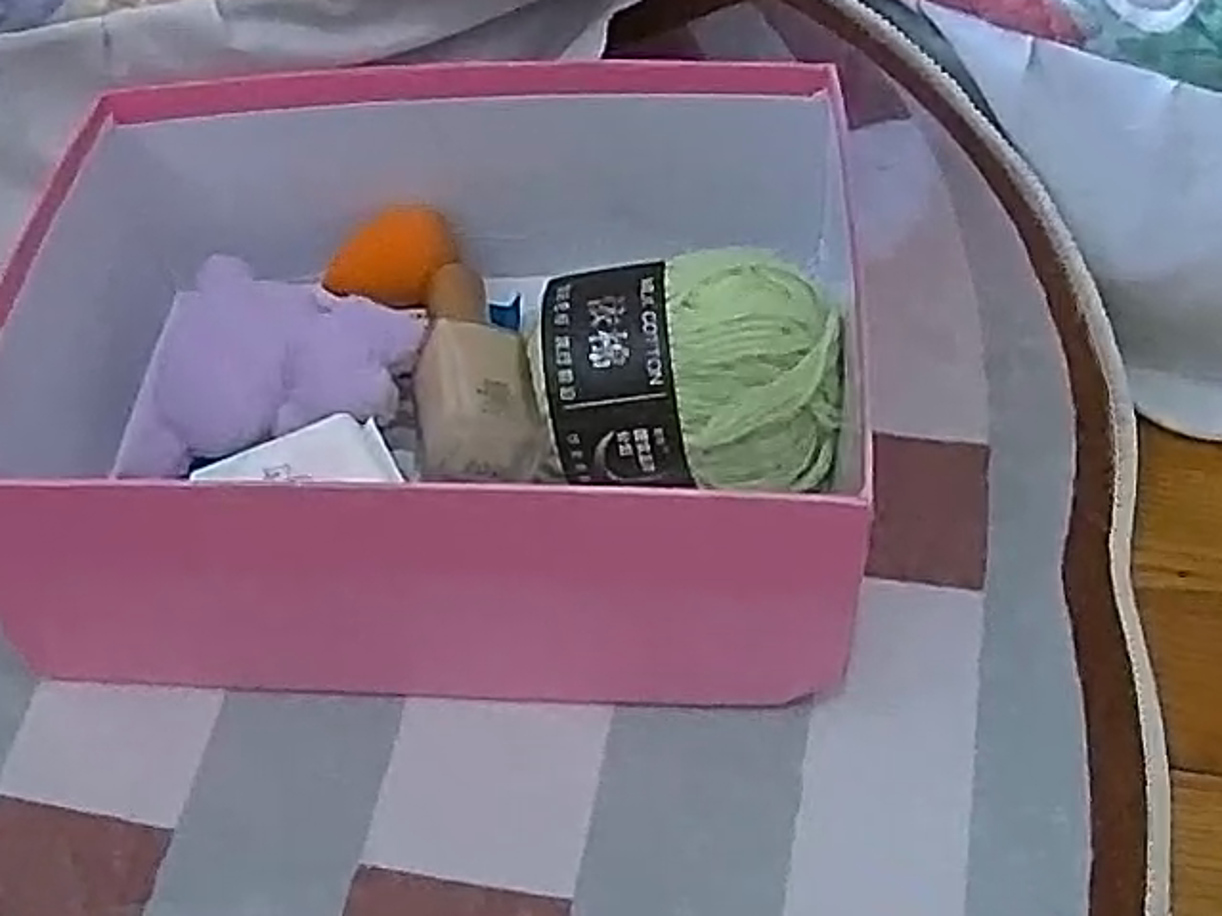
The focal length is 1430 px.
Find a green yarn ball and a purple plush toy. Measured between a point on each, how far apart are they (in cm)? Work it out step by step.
Green yarn ball: at (752, 331), depth ≈ 44.1 cm
Purple plush toy: at (253, 356), depth ≈ 48.3 cm
Offset across the image ≈ 16.9 cm
Depth offset = 48.3 − 44.1 = 4.2 cm
Distance = √(offset across the image² + depth offset²) = √(16.9² + 4.2²) = 17.4 cm
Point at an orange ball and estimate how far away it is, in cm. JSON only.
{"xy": [391, 253], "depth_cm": 52.0}
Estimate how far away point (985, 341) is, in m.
0.513
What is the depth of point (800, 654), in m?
0.425
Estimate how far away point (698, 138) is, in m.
0.497
